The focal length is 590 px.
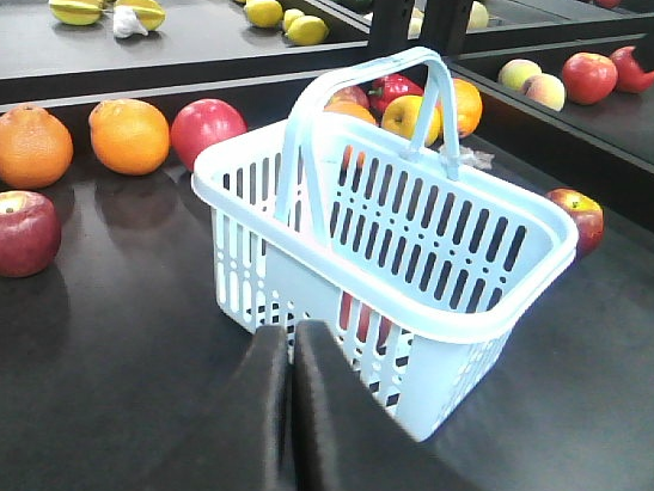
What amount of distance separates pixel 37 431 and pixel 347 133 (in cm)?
36.7

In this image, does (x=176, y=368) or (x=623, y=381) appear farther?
(x=623, y=381)

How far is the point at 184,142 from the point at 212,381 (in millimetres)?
333

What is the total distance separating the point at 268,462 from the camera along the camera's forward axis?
7.1 cm

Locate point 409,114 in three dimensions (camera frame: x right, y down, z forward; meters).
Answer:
(0.117, -0.186, 0.839)

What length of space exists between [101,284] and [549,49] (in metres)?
0.991

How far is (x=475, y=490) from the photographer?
0.067 metres

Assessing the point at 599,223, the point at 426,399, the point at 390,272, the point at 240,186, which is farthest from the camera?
the point at 599,223

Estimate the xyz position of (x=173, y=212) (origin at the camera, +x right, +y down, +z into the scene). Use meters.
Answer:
(-0.178, -0.038, 0.678)

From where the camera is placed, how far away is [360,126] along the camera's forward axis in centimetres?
56.8

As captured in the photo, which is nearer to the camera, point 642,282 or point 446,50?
point 642,282

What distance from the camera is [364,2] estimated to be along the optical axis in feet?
4.929

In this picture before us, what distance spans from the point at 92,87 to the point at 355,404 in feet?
2.765

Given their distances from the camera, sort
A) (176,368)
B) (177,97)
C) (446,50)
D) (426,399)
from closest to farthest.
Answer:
(426,399) → (176,368) → (177,97) → (446,50)

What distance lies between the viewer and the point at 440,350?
1.262 feet

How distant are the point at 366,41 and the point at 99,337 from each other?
2.712 ft

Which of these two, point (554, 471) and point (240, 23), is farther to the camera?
point (240, 23)

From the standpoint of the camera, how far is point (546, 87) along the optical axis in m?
1.005

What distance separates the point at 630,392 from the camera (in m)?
0.541

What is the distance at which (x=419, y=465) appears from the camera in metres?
0.072

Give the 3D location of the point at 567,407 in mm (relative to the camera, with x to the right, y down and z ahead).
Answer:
(200, 135, 517)

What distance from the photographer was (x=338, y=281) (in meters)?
0.388

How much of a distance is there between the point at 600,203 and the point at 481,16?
716mm
